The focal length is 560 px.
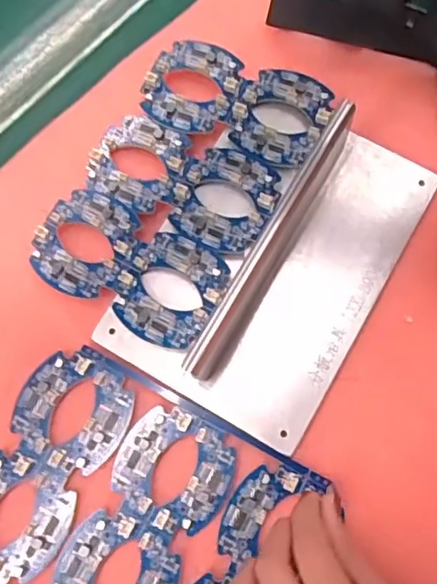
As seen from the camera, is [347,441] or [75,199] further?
[75,199]

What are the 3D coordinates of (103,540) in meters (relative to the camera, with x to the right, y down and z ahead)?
(-0.065, 0.142, 0.331)

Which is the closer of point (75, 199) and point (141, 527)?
point (141, 527)

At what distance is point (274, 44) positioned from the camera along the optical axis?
39.3 centimetres

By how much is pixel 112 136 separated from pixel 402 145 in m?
0.195

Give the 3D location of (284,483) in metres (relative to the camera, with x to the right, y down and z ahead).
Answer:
(0.039, 0.111, 0.328)

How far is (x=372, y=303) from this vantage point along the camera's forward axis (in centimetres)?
34.5

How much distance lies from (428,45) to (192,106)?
16.4 cm

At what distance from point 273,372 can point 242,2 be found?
26.1cm

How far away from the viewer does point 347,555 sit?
0.926ft

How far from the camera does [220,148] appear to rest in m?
0.366

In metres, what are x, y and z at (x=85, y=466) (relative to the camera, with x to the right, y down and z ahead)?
(-0.078, 0.102, 0.339)

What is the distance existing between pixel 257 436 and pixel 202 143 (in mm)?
191

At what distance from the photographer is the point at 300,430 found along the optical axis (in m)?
0.333

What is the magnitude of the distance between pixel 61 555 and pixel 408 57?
0.382 meters

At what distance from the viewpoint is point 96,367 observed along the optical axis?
0.353 metres

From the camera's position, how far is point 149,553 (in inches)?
12.91

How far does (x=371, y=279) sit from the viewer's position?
34.6 cm

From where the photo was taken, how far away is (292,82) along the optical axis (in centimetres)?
36.9
